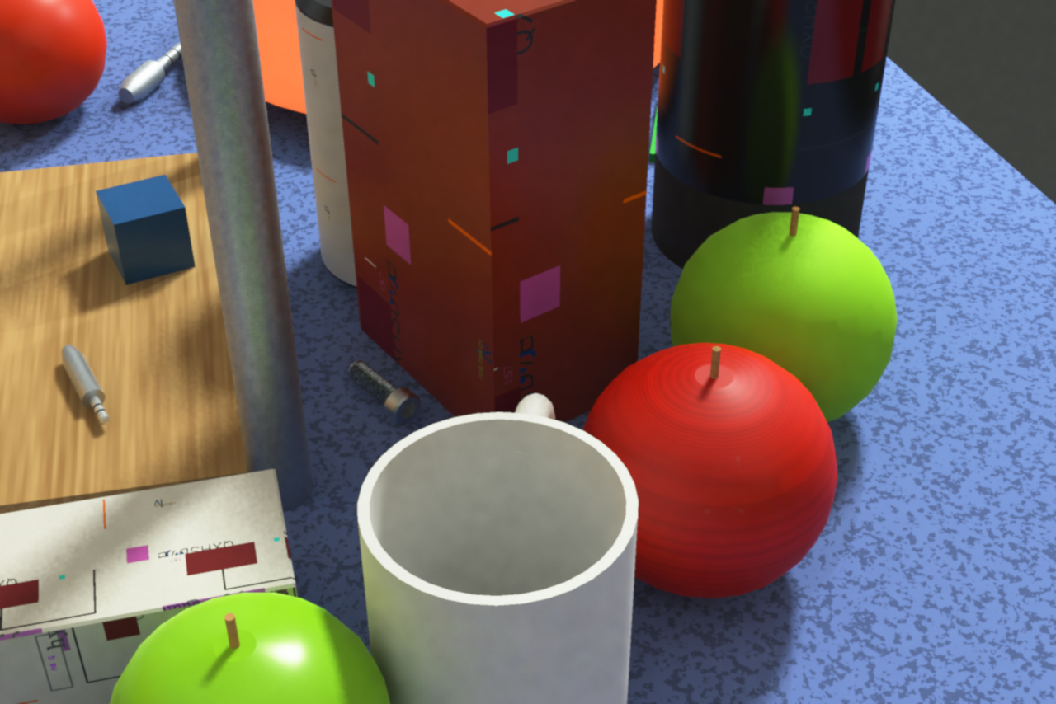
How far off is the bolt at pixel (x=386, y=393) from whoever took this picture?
The camera sees the bolt at pixel (x=386, y=393) at a depth of 53.5cm.
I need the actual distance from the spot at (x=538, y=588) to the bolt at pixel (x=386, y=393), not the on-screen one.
The spot at (x=538, y=588) and the bolt at pixel (x=386, y=393) sit about 11.6cm from each other.
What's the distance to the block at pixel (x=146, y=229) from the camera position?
The distance between the camera and the block at pixel (x=146, y=229) comes out to 57.8cm.
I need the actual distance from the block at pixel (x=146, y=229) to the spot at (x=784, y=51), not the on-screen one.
A straight line from the block at pixel (x=146, y=229) to the spot at (x=784, y=51) would be 25.2cm long.
